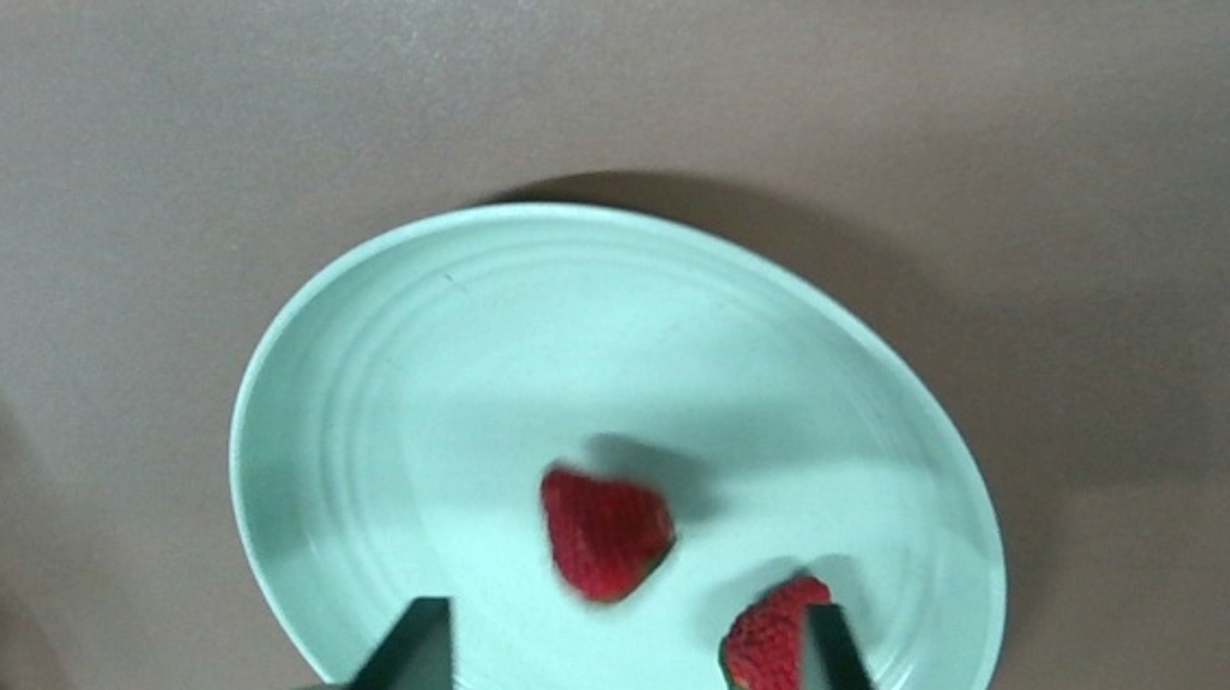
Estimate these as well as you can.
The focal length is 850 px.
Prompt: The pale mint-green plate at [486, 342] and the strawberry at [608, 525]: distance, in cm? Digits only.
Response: 5.5

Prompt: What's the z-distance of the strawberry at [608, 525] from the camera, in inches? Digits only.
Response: 8.2

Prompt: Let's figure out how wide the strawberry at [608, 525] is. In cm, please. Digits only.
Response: 3.2

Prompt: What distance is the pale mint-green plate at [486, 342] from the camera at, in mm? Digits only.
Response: 215

